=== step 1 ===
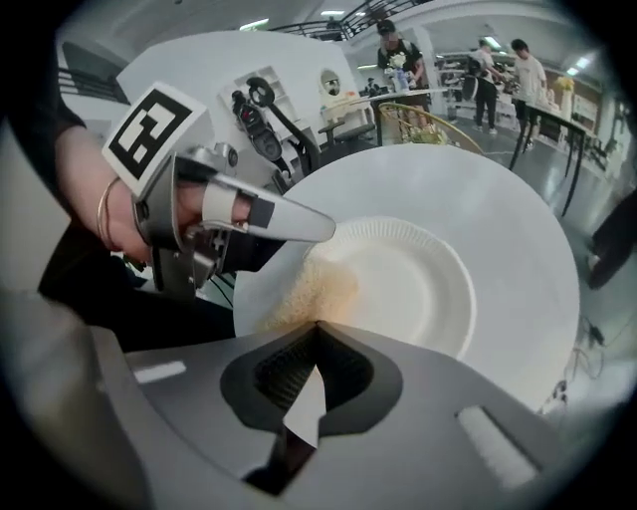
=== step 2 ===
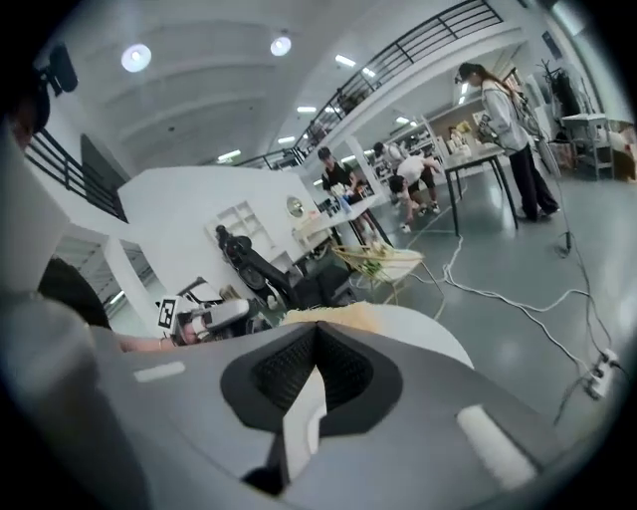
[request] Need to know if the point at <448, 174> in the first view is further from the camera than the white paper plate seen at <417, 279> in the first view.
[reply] Yes.
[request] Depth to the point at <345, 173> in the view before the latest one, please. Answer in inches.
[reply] 11.6 inches.
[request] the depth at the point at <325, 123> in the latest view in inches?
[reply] 157.8 inches.
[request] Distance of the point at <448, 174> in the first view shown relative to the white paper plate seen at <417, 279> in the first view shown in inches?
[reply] 7.7 inches.
